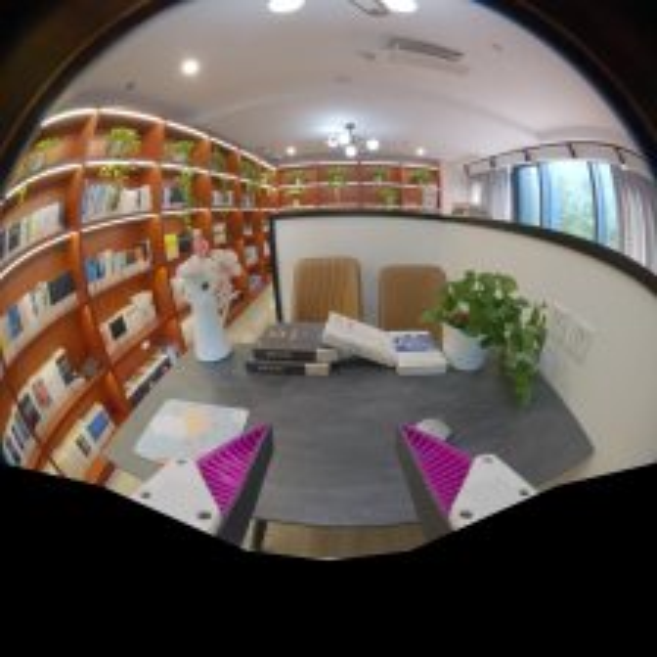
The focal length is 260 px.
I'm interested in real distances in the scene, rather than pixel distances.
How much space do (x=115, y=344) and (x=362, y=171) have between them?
465.7 cm

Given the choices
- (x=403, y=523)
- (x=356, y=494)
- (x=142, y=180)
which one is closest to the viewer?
(x=403, y=523)

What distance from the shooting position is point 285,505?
34.0cm

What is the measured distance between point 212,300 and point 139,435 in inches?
16.41

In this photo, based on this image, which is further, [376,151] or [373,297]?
[376,151]

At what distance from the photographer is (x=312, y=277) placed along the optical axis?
154.1 cm

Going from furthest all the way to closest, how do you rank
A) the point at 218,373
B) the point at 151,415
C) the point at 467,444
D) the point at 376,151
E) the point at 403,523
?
the point at 376,151 > the point at 218,373 > the point at 151,415 > the point at 467,444 > the point at 403,523

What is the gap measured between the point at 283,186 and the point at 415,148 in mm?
2559

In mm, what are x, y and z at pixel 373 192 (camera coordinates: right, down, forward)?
(837, -2536, 4280)

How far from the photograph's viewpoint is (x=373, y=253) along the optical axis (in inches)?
62.69

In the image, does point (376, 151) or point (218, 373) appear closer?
point (218, 373)

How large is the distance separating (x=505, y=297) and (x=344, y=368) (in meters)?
0.482

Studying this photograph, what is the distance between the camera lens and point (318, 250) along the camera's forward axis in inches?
63.66

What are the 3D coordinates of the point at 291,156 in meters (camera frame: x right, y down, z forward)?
(-0.696, -3.182, 3.975)

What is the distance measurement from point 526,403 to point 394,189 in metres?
4.711

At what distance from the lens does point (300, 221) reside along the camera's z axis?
155.4 centimetres

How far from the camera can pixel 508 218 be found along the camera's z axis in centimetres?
279.7

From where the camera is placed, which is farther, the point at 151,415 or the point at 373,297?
the point at 373,297

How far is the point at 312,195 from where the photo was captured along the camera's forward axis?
4401mm

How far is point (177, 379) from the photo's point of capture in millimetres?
660

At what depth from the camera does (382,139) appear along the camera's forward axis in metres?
2.912

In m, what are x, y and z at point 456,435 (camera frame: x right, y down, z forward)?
(0.266, 0.226, 0.456)

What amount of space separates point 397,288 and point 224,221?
2.545m
